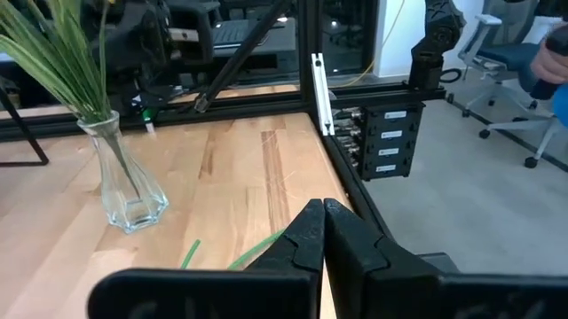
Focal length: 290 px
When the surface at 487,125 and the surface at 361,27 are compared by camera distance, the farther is the surface at 361,27.
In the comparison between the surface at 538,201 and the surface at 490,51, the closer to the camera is the surface at 538,201.
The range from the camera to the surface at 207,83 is 0.85 meters.
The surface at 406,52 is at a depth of 3.15 meters.
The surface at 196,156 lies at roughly 0.46 meters from the camera.
